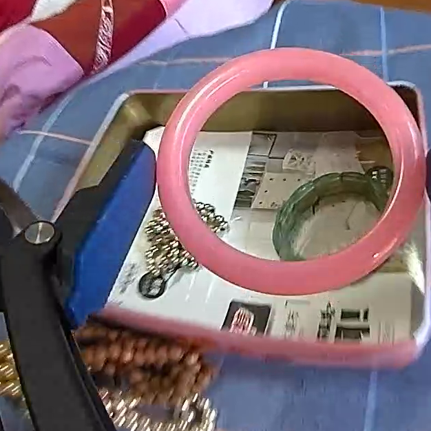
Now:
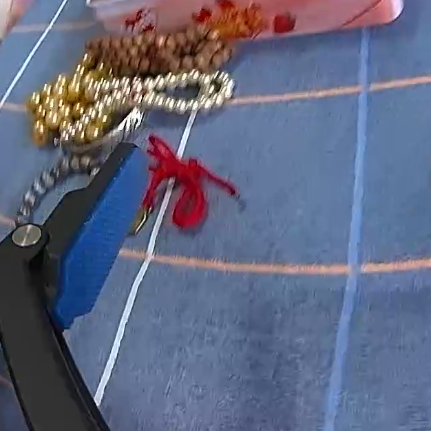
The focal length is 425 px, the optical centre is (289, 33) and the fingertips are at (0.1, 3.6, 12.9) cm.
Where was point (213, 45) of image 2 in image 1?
[191, 371]
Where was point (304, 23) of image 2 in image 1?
[304, 360]
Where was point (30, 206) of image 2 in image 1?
out of view
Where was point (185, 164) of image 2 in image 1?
out of view
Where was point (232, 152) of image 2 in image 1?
out of view
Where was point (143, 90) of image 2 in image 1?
[108, 399]
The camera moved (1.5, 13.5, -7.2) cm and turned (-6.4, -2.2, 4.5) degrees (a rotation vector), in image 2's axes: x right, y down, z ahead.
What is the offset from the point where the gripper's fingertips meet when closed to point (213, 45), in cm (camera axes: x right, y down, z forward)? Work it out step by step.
Same point in image 1: (191, 371)
Lens distortion: too large to triangulate
Depth: about 23.5 cm
Right of the camera = (x - centre x) * depth / focal length = (213 - 289) * 23.5 / 425 = -4.2 cm
Down from the camera = (y - centre y) * depth / focal length = (45 - 33) * 23.5 / 425 = 0.7 cm
Offset = (right, down, depth) - fingertips = (-4.2, 0.7, 23.5) - (0.1, 3.6, 12.9) = (-4.3, -2.9, 10.6) cm
Would the fingertips close on that exact spot? no
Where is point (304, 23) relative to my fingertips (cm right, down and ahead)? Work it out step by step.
Same point in image 1: (304, 360)
Lens distortion: too large to triangulate
Depth: about 23.6 cm
Right of the camera = (x - centre x) * depth / focal length = (304 - 289) * 23.6 / 425 = 0.8 cm
Down from the camera = (y - centre y) * depth / focal length = (23 - 33) * 23.6 / 425 = -0.6 cm
Offset = (right, down, depth) - fingertips = (0.8, -0.6, 23.6) - (0.1, 3.6, 12.9) = (0.7, -4.2, 10.7) cm
Would the fingertips close on that exact spot? no
